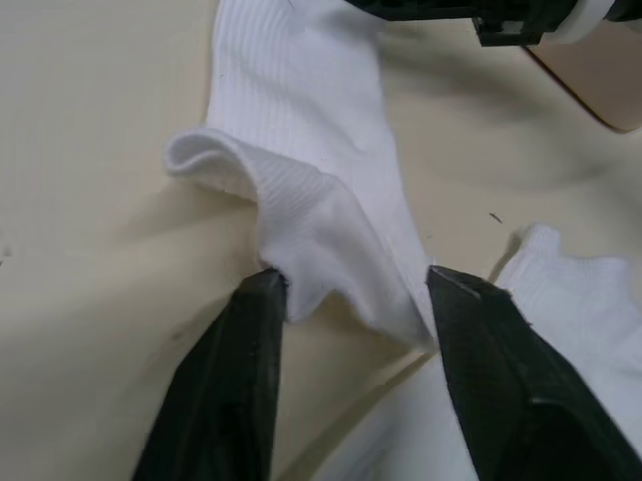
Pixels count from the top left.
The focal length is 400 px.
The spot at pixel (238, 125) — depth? About 13 cm
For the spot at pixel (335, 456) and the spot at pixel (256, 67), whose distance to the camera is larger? The spot at pixel (256, 67)
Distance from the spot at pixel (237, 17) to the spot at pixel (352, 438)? About 16 cm
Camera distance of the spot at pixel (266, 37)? About 16 cm
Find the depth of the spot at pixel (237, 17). About 16 cm
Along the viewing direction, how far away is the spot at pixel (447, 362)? About 9 cm
